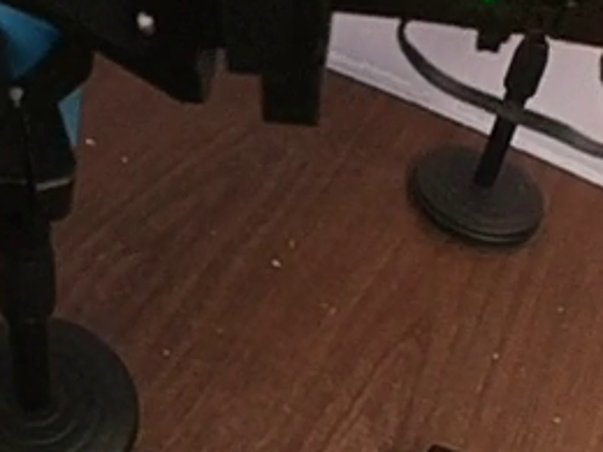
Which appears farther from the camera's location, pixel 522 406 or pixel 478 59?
pixel 478 59

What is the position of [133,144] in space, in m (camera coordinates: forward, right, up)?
(0.607, -0.133, 0.065)

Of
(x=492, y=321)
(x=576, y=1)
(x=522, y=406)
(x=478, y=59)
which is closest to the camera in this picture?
(x=576, y=1)

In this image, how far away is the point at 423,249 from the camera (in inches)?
22.39

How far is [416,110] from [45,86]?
50.0 cm

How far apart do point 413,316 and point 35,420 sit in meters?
0.262

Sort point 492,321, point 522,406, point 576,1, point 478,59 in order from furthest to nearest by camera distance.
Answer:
1. point 478,59
2. point 492,321
3. point 522,406
4. point 576,1

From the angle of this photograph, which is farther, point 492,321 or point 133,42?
point 492,321

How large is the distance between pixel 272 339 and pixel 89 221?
0.160 meters

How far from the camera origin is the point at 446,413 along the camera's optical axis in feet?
1.531

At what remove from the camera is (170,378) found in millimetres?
456

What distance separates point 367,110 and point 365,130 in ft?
0.100

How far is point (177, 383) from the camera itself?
0.454 m

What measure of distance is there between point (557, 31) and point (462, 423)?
338 millimetres

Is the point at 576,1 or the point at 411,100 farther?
the point at 411,100

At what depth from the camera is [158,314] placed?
490 millimetres

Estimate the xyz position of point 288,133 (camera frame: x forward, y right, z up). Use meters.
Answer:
(0.645, -0.010, 0.077)

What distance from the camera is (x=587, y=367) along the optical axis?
509 mm

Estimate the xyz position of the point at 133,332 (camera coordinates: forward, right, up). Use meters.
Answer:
(0.476, -0.105, -0.066)

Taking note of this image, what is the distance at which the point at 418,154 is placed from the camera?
2.132ft

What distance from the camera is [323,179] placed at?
0.608 metres

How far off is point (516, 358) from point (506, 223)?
11.7 cm

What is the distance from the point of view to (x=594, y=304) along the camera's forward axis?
55.3cm
